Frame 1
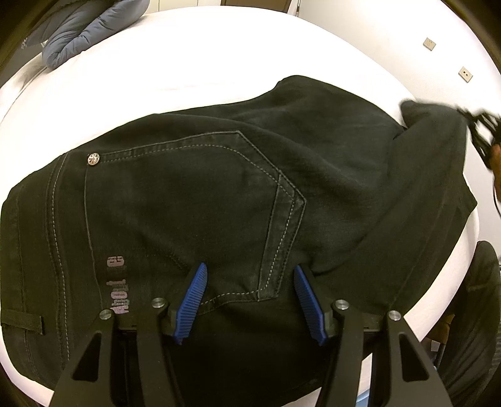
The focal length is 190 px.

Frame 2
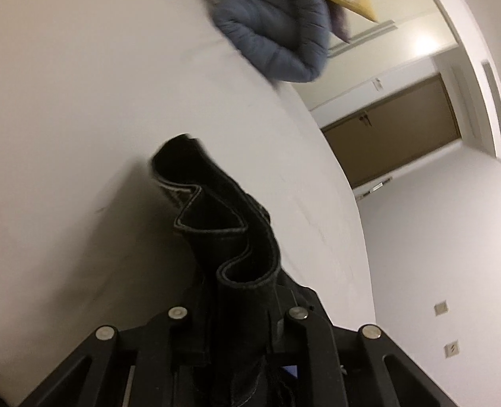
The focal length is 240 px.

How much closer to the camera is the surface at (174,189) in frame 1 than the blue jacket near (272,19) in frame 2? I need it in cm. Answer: 51
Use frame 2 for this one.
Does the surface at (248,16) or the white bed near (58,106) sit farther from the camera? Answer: surface at (248,16)
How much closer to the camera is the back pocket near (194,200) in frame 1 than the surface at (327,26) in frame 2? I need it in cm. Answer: 52
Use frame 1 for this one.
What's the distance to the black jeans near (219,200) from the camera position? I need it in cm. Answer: 14
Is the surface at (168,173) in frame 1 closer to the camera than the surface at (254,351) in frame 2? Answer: No
